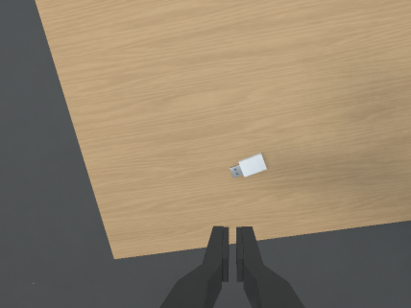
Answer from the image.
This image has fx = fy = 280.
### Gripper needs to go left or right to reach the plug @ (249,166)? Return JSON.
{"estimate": "right"}

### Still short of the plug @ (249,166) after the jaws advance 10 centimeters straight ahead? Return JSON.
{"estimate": true}

